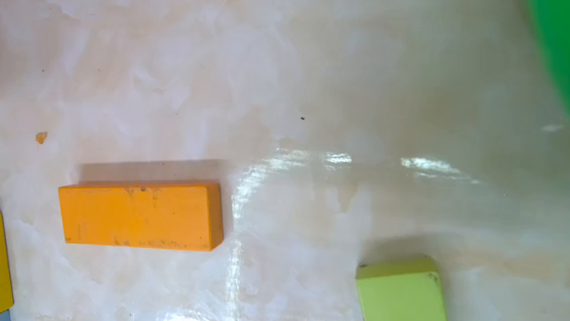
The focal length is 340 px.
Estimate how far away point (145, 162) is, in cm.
17.6
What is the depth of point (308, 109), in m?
0.146
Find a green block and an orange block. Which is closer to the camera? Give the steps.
Green block: at (401, 293), depth ≈ 13.1 cm
Orange block: at (150, 215), depth ≈ 16.3 cm
Depths: 13.1 < 16.3
Closer: green block
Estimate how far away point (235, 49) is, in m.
0.153
